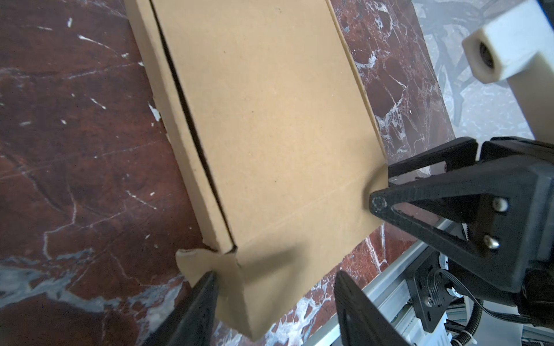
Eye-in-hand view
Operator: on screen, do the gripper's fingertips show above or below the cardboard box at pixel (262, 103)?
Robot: Below.
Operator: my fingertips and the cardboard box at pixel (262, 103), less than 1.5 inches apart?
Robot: No.
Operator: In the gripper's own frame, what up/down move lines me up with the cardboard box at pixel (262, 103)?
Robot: Up 2.7 inches.
